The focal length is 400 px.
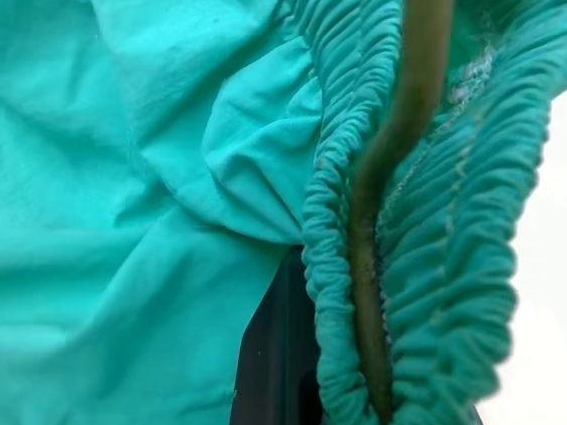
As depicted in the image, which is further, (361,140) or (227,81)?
(227,81)

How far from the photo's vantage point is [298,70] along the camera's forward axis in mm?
85

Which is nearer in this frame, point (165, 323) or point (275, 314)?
point (275, 314)

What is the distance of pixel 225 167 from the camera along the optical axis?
8.3 centimetres

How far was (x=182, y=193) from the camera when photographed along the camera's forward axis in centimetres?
9.0

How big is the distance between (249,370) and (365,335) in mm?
19

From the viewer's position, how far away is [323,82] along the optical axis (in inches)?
3.14

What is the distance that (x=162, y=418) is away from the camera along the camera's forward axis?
0.090 m

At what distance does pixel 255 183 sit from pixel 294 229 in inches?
0.50

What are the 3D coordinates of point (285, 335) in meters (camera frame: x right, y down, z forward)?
(0.000, 0.018, 0.059)

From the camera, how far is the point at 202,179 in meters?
0.090

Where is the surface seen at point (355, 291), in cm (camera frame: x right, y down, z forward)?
(1.1, 1.2, 6.1)

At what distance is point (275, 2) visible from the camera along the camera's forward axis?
0.289 feet

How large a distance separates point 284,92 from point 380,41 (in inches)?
1.04

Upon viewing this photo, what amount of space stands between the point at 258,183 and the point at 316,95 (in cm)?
2.2

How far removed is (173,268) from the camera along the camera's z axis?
9.1 cm

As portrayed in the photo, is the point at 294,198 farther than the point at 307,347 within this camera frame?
Yes

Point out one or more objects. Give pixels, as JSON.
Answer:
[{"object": "wire hanger", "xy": [394, 160]}]
